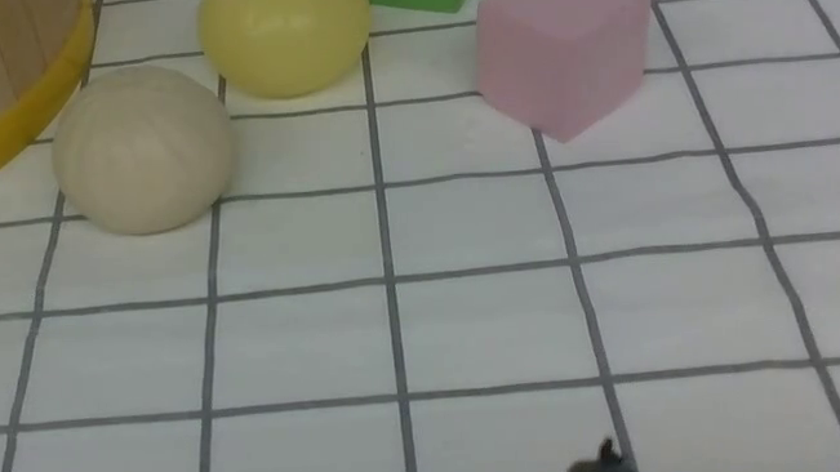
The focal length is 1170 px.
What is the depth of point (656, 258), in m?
0.304
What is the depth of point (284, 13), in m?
0.358
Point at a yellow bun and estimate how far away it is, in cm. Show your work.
Position in the image: (285, 21)
Endpoints: (198, 21), (370, 21)
Size in the image = 370 - 198 = 172 px
Real size ~ 5.5 cm
Distance from the camera = focal length * real size / size in the image = 1170 * 5.5 / 172 = 37.4 cm
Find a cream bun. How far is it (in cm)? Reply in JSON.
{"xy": [143, 150], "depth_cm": 32.4}
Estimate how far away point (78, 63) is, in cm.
39.9
